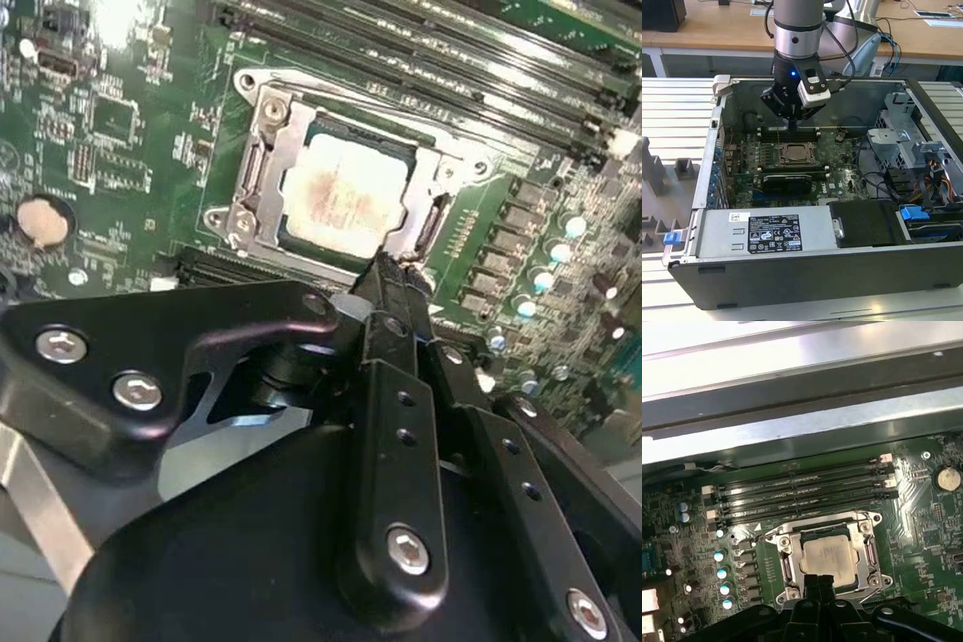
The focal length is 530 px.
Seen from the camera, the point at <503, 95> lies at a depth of 0.189 m.
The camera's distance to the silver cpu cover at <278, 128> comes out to 0.198 m.
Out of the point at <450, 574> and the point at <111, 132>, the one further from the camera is the point at <111, 132>.
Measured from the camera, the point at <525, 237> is 0.217 m away.
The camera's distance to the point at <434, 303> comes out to 0.237 m.
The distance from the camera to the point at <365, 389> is 0.091 m.
